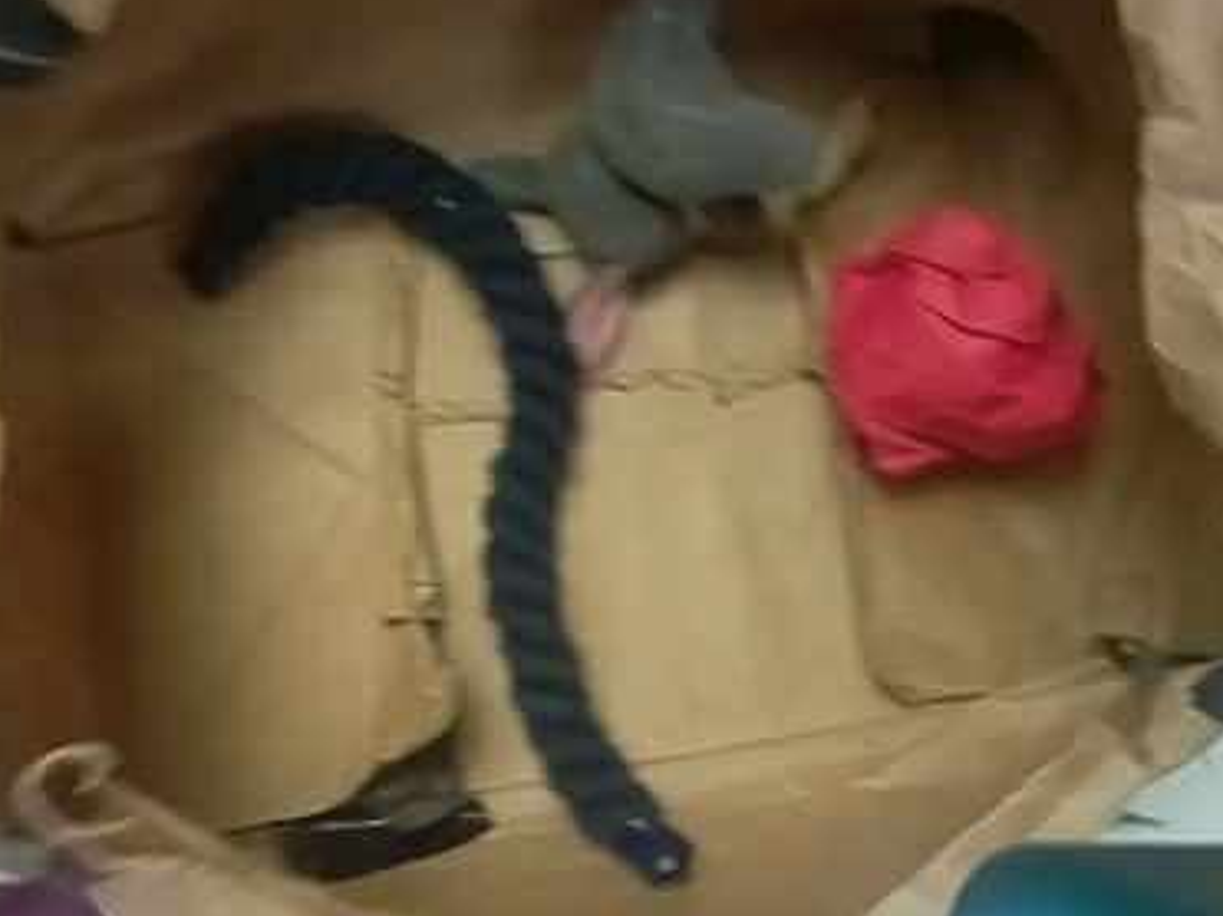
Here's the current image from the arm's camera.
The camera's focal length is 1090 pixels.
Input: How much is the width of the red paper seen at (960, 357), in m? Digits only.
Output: 0.05
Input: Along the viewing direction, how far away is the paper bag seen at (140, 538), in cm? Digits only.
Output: 26
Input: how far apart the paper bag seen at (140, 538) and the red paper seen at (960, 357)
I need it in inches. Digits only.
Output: 7
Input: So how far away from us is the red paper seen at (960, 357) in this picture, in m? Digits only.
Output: 0.22
